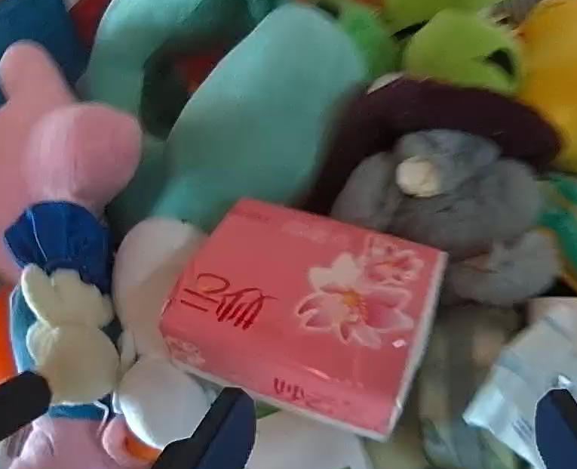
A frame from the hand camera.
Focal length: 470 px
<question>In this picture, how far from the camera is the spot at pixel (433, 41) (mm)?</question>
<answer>Maybe 333 millimetres.</answer>
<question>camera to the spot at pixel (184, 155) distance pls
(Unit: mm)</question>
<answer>274 millimetres from the camera.</answer>
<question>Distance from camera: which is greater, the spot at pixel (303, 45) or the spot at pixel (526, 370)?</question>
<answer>That would be the spot at pixel (303, 45).</answer>
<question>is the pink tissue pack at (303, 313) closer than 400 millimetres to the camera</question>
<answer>yes</answer>
